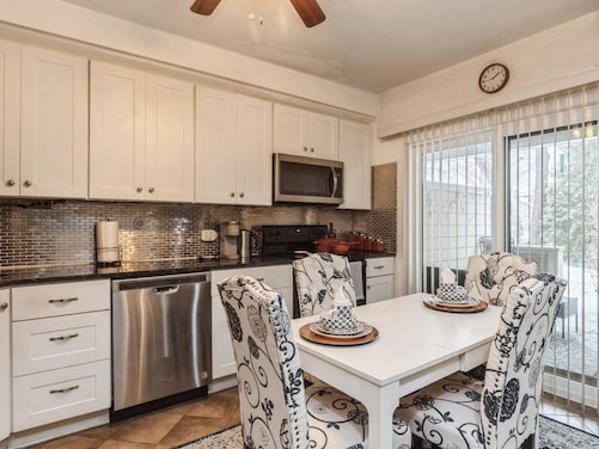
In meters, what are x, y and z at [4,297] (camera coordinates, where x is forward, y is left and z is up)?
(1.84, 1.50, -0.37)

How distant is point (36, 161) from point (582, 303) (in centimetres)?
347

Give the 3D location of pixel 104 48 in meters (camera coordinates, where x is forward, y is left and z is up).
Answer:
(2.26, 1.21, 1.10)

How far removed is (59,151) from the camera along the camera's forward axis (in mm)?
2209

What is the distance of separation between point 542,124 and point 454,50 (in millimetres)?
836

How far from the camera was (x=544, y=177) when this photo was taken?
7.88ft

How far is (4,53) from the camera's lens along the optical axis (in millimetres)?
2055

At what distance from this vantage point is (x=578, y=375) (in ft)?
7.51

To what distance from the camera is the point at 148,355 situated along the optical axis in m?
2.24

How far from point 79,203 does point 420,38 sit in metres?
2.66

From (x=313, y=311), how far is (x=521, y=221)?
1.65 metres

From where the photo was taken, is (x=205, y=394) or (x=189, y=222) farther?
(x=189, y=222)

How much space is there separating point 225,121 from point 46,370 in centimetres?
199

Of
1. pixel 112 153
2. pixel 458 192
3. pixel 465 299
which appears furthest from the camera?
pixel 458 192

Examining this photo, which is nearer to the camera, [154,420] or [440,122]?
[154,420]

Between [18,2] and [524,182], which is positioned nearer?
[18,2]

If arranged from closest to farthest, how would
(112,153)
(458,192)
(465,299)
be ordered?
1. (465,299)
2. (112,153)
3. (458,192)

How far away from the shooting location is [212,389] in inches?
101

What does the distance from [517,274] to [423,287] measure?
1244 millimetres

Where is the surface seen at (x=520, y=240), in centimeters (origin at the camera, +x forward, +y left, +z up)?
(254, -158, -12)

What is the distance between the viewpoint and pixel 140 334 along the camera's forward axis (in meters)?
2.21

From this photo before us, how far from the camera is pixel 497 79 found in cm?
263

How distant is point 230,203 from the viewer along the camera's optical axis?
2871 mm
